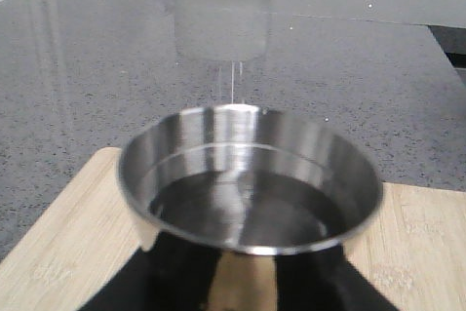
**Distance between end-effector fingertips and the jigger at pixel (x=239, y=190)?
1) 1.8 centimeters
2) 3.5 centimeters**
1

